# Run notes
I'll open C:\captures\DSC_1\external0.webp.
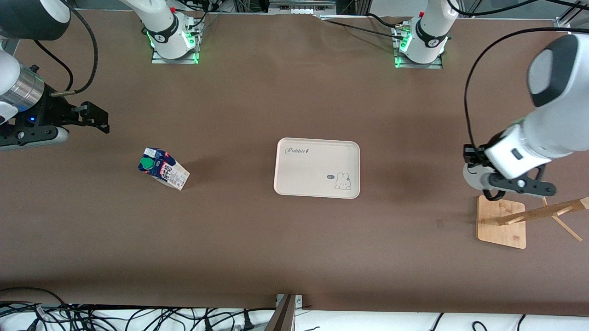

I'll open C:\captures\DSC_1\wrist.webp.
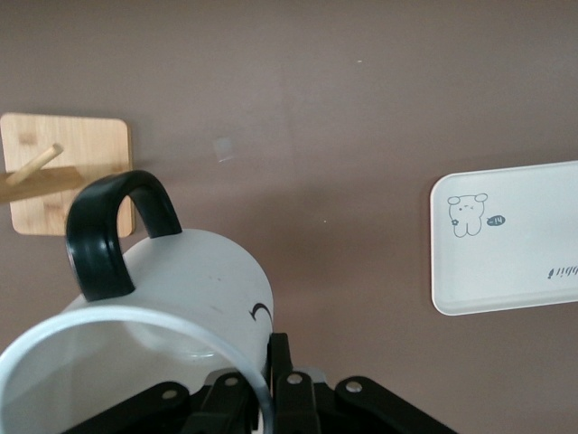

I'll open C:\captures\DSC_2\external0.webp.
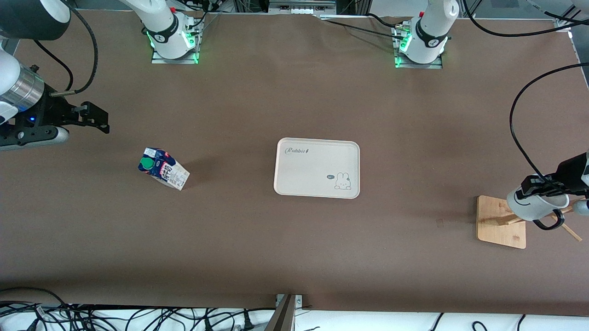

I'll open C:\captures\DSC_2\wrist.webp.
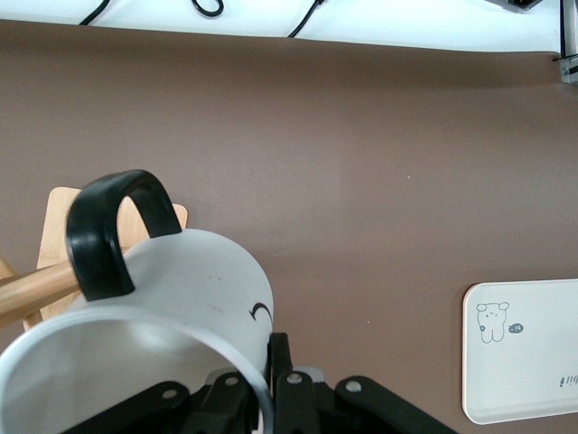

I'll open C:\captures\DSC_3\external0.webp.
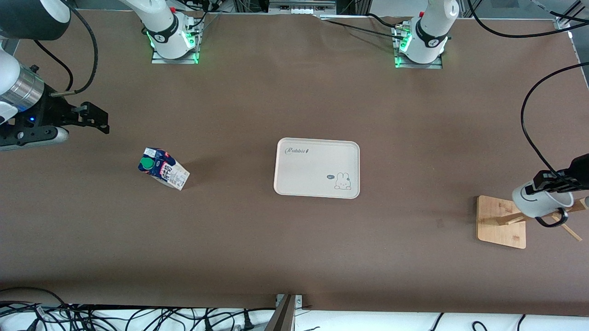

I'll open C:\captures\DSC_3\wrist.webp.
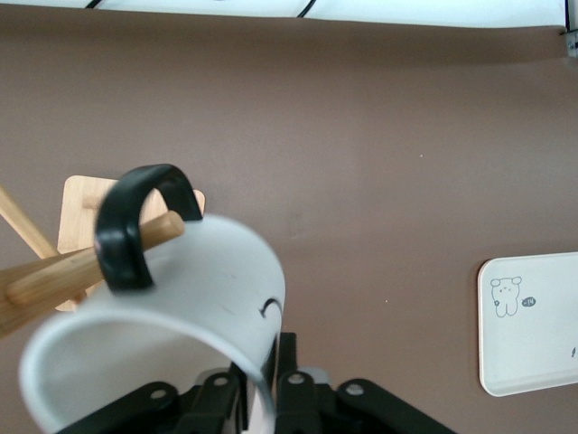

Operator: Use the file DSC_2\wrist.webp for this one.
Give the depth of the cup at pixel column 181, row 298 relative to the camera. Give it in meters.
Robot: 0.11 m.
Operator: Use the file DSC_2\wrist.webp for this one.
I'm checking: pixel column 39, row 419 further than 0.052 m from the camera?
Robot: Yep.
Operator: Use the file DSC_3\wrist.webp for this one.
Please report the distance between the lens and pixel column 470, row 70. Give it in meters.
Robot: 0.54 m.
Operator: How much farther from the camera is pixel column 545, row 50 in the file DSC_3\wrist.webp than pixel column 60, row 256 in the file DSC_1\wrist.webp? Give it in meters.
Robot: 0.08 m.
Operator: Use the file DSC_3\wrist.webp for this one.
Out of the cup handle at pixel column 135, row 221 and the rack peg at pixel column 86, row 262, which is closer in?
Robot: The cup handle.
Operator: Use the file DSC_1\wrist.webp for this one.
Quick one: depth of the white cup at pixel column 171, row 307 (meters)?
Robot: 0.11 m.
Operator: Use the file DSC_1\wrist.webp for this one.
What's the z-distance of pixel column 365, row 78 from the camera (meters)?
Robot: 0.47 m.
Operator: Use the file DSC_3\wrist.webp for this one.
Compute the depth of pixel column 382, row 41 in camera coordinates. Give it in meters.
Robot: 0.50 m.
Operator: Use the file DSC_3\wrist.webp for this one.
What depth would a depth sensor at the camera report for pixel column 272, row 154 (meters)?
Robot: 0.47 m.
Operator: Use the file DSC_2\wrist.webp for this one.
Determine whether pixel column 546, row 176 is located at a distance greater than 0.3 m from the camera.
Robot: Yep.
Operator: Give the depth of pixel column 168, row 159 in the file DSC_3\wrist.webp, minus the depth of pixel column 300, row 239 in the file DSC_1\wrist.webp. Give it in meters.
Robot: -0.07 m.
